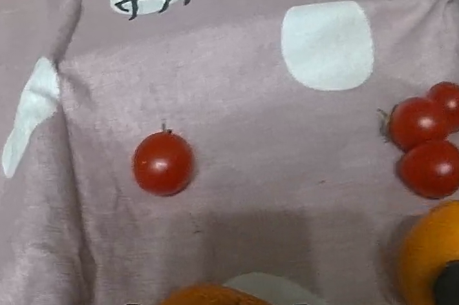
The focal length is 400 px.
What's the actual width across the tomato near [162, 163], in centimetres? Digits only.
2.7

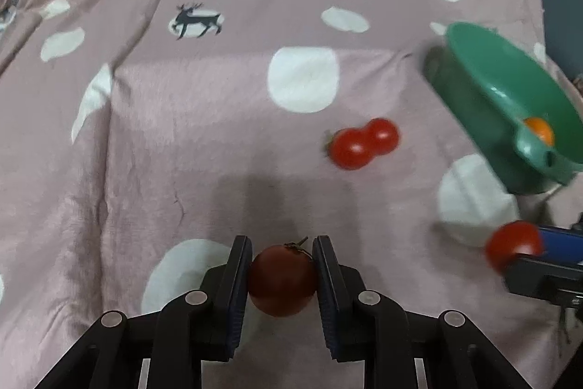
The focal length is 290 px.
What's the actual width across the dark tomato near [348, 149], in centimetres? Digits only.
2.8

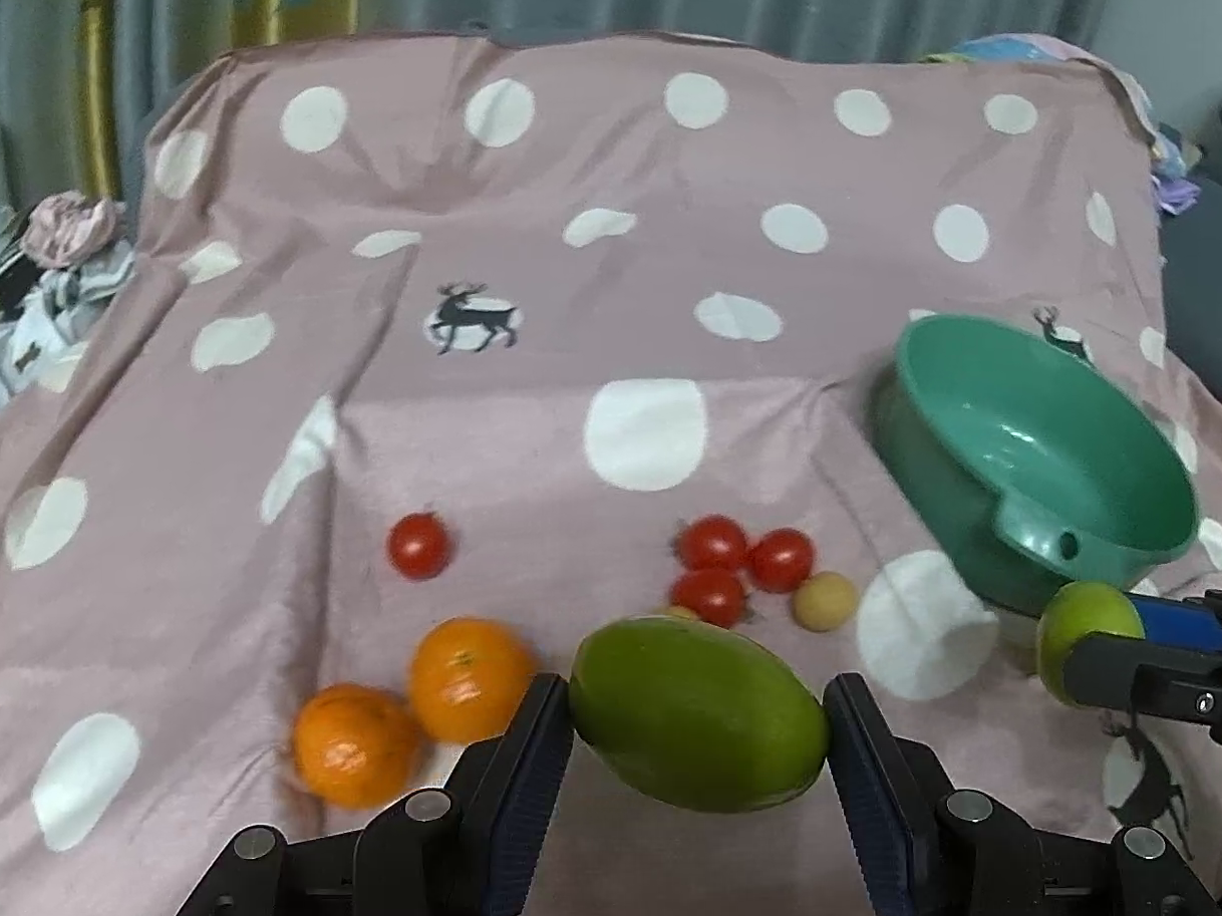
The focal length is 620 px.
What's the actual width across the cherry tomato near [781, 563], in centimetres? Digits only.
3.0

